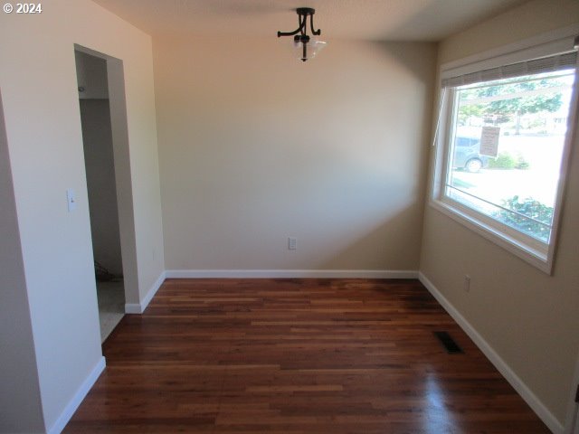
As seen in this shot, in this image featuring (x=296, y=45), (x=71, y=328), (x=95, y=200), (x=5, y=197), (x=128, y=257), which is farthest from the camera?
(x=95, y=200)

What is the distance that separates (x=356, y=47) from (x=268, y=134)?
45.4 inches

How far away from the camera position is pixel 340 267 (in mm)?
4273

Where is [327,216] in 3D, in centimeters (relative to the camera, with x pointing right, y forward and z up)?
(39, 413, 0)

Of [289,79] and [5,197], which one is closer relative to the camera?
[5,197]

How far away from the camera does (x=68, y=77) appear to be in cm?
220

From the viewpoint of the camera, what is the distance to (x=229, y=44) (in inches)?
146

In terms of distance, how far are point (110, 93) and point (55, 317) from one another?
1.76m

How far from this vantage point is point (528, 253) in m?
2.41

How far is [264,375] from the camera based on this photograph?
263 centimetres

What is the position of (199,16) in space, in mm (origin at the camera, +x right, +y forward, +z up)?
(-655, 2930, 1459)

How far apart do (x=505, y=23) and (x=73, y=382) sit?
3.47m

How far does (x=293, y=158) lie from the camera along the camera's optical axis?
398 cm

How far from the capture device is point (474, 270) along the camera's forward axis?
3.08 meters

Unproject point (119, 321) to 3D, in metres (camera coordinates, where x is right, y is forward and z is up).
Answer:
(-1.40, 3.32, -0.86)

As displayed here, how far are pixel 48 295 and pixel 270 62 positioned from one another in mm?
2733

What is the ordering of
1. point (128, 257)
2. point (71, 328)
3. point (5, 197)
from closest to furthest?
point (5, 197) < point (71, 328) < point (128, 257)

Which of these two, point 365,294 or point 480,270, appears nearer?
point 480,270

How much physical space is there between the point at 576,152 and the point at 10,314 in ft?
9.35

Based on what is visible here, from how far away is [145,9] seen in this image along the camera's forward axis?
2.72 metres

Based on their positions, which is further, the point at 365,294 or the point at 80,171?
the point at 365,294

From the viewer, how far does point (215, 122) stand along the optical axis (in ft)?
12.7

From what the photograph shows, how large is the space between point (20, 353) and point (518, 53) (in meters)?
3.22
